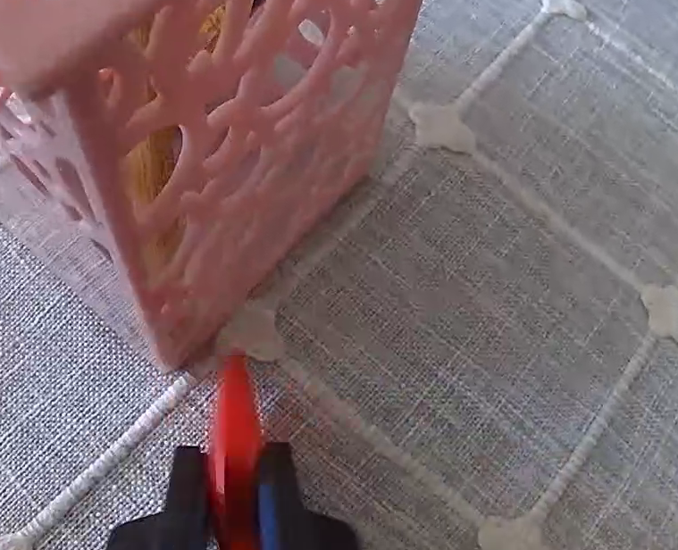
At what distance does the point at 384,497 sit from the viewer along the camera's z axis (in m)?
0.12

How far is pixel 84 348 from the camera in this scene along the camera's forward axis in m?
0.13

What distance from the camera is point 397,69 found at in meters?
0.12

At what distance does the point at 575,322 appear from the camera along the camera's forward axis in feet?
0.48

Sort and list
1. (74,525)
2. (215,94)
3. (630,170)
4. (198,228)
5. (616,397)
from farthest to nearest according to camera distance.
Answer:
(630,170)
(616,397)
(74,525)
(198,228)
(215,94)

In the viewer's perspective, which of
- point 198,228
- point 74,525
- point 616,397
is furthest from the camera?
point 616,397

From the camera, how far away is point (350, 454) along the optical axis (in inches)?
5.02

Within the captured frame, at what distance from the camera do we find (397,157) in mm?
156

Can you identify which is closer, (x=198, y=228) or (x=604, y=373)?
(x=198, y=228)

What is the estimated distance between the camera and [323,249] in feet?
0.47

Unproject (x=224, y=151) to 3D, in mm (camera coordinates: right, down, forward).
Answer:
(-14, -15, 80)

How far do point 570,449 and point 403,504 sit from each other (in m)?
0.04

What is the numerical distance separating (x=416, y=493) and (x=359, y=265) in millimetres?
50

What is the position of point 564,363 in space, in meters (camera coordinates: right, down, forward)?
(0.051, 0.020, 0.142)

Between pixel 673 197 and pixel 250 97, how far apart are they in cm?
13.7

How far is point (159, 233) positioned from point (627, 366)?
0.12 metres

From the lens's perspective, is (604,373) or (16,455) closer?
(16,455)

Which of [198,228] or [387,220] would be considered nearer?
[198,228]

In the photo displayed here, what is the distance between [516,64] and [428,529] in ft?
0.41

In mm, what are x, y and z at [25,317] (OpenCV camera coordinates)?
(-67, 9, 128)

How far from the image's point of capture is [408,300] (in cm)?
14.2

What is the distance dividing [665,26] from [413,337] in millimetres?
146

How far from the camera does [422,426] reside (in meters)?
0.13
